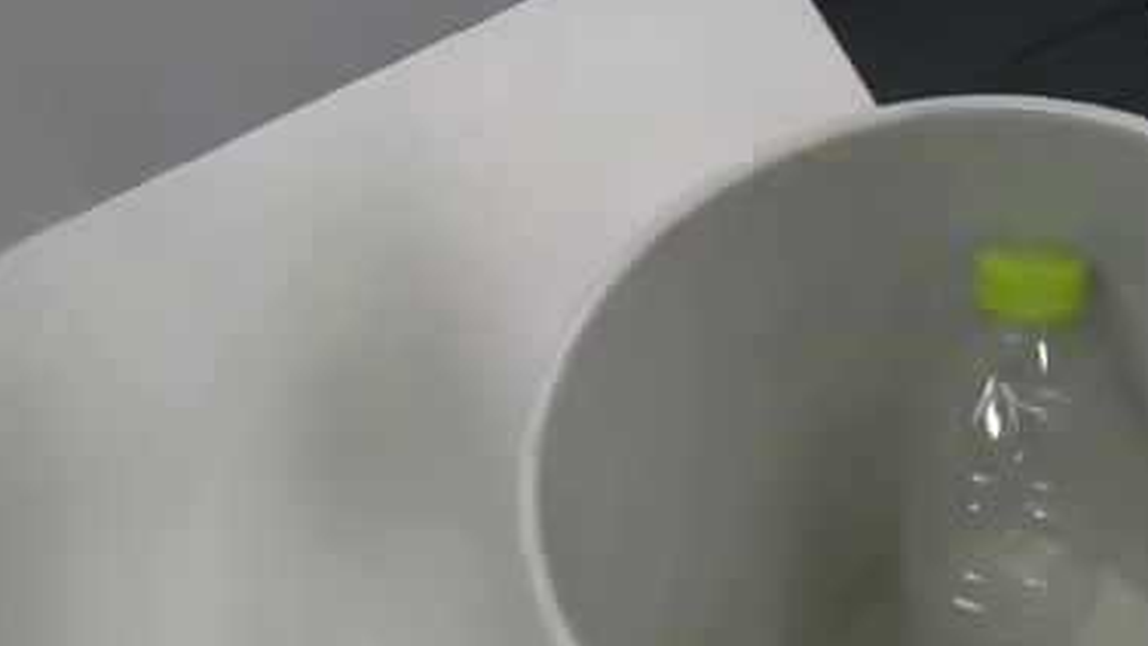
### How broad is the lime-green screw cap? Reply in plain English.
To grasp the lime-green screw cap, the gripper must open about 3.0 centimeters.

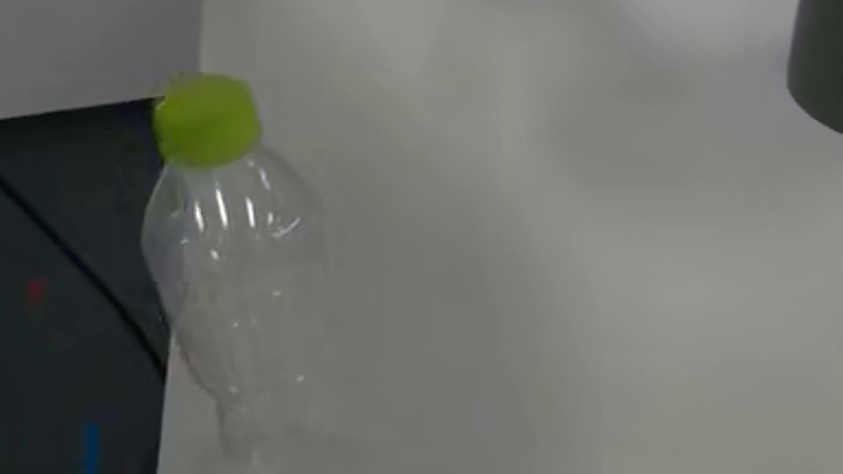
### How broad is the bottle? Reply in plain English.
To grasp the bottle, the gripper must open about 6.0 centimeters.

